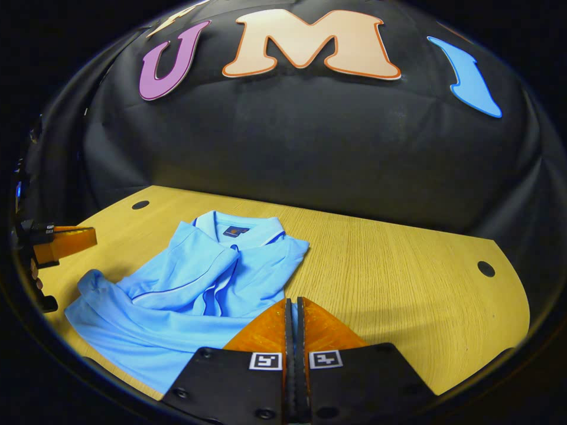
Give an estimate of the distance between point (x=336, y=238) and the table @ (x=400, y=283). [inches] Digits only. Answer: 5.5
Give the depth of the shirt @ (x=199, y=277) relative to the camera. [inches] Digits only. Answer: 8.0
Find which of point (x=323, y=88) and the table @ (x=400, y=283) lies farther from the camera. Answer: point (x=323, y=88)
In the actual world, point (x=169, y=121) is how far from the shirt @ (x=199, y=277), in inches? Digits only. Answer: 17.4
